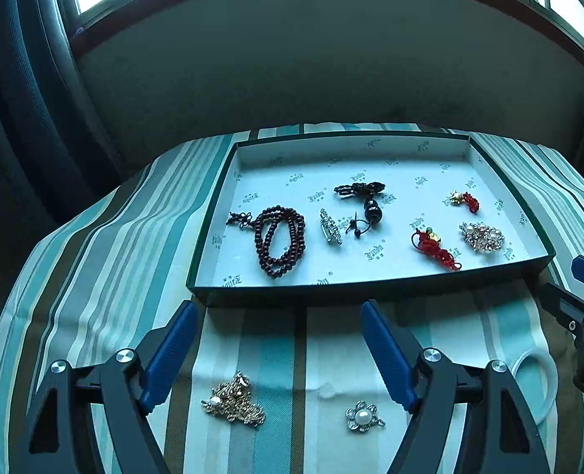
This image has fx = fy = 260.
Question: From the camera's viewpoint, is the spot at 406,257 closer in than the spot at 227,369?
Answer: Nope

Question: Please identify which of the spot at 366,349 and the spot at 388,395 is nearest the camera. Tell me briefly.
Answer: The spot at 388,395 is closer.

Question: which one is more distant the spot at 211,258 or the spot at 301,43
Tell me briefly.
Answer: It's the spot at 301,43.

